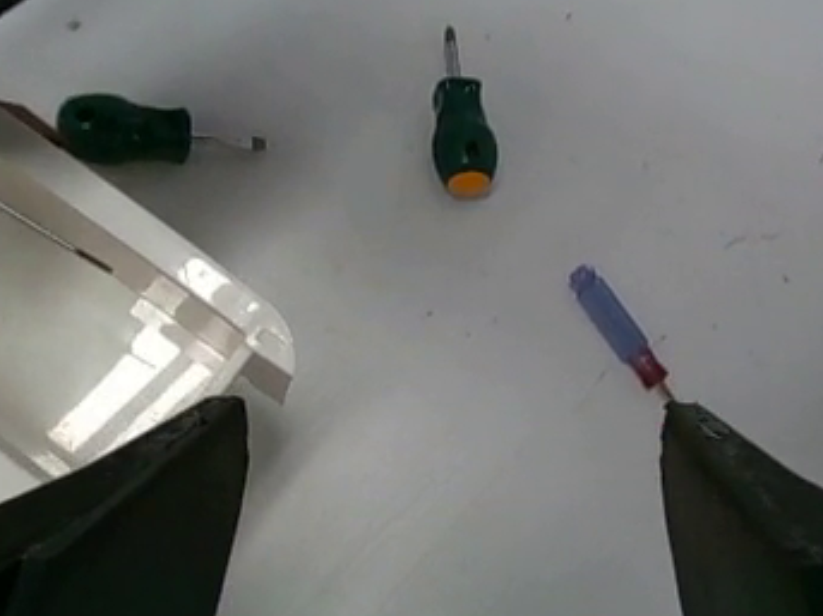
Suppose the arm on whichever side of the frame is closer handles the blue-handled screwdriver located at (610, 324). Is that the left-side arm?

no

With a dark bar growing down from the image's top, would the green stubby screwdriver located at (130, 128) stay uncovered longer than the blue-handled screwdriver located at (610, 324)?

no

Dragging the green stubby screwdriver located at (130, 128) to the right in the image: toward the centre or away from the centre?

toward the centre

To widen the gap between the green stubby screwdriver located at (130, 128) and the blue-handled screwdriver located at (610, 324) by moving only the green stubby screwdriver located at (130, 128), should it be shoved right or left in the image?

left

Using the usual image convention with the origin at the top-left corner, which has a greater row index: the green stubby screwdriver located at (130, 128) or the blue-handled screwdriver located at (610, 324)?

the blue-handled screwdriver

